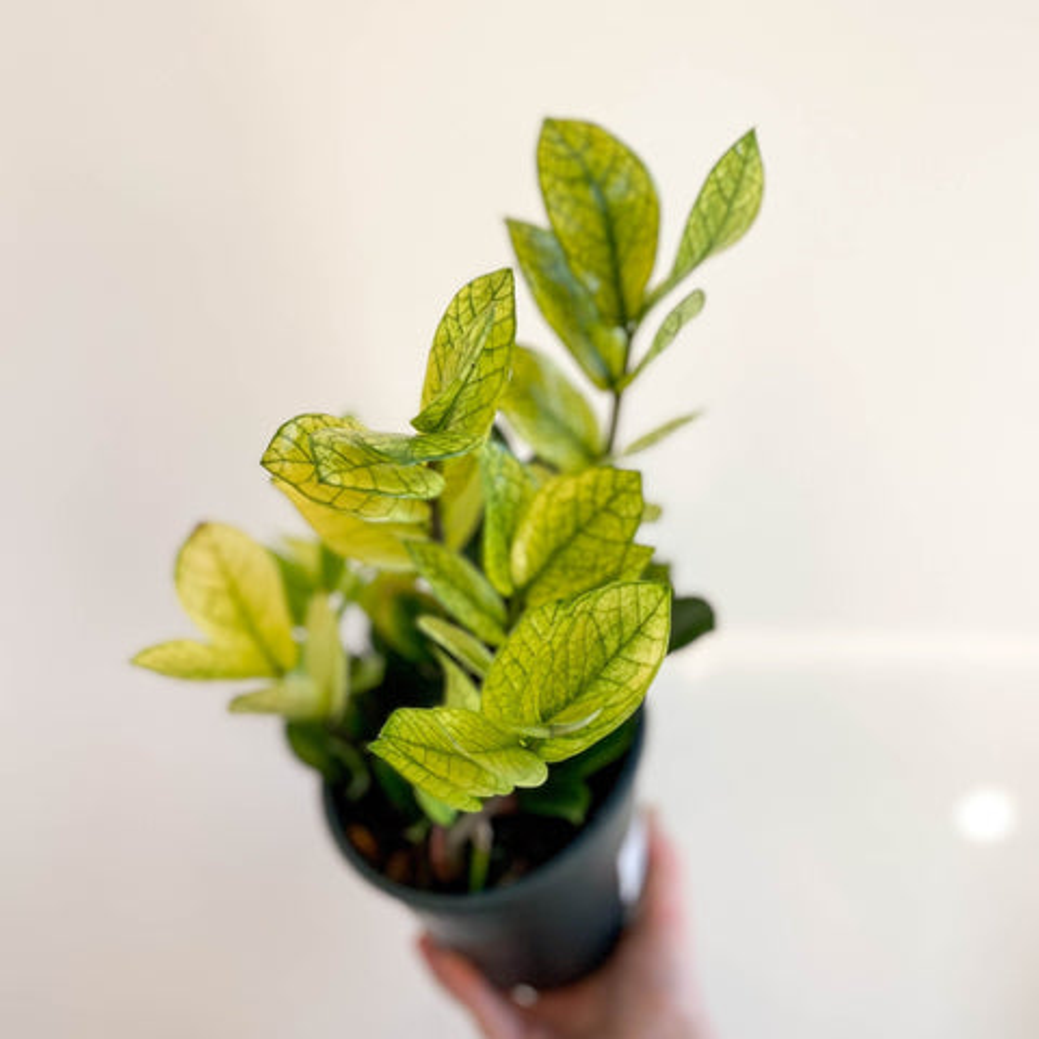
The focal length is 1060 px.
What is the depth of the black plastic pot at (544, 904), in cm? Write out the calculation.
Endpoints: (324, 815), (636, 815)
Actual size ≈ 17.8 cm
Size in pixels = 636 − 324 = 312 px
Distance from the camera = focal length × actual size / size in pixels = 1060 × 17.8 / 312 = 60.5 cm
